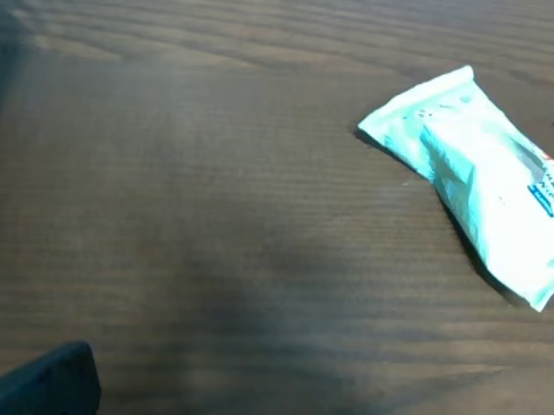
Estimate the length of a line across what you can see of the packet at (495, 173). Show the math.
Real span ~ 5.4 cm
Edges: (453, 214), (529, 141)
Apparent span = sqrt((529 - 453)**2 + (214 - 141)**2) = 105 px
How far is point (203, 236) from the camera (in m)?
0.228
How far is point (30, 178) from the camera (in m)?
0.227
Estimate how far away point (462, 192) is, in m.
0.242
